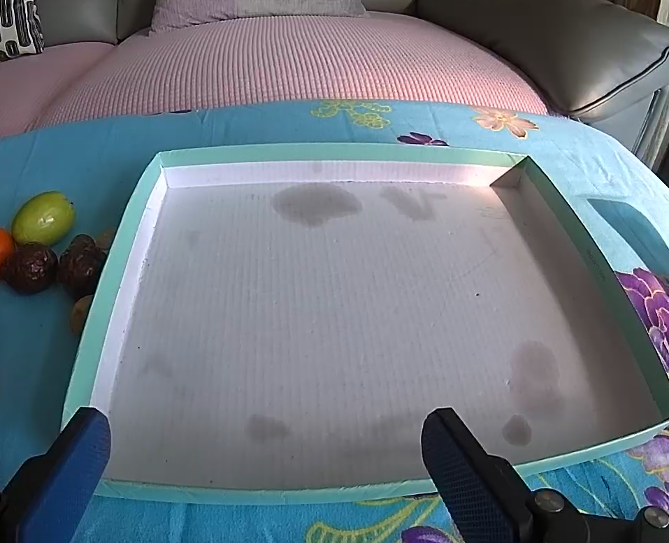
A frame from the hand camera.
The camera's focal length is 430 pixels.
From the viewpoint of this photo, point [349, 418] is 187 mm away.
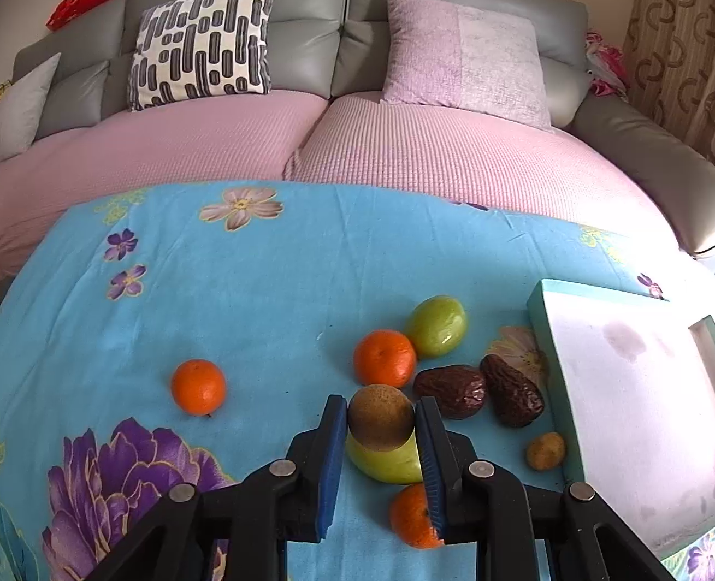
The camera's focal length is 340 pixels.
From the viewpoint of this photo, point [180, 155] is 440 mm away.
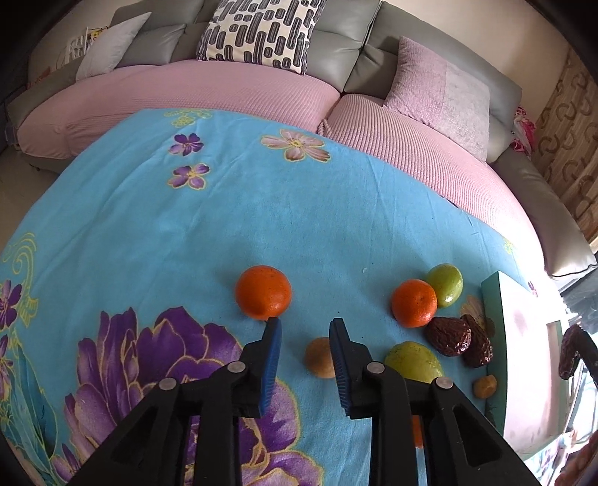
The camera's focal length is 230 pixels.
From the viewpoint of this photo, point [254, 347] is 88 mm away.
